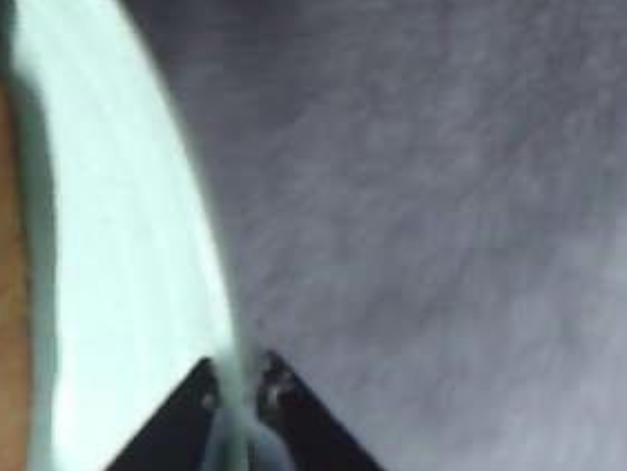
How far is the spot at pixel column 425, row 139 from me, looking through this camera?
218 millimetres.

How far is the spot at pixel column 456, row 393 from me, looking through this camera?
221 millimetres.

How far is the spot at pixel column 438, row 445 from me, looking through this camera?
224 millimetres.

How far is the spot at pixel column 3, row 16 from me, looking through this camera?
161 millimetres.

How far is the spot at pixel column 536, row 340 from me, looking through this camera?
215 millimetres.

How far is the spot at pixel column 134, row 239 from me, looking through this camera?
159 millimetres.

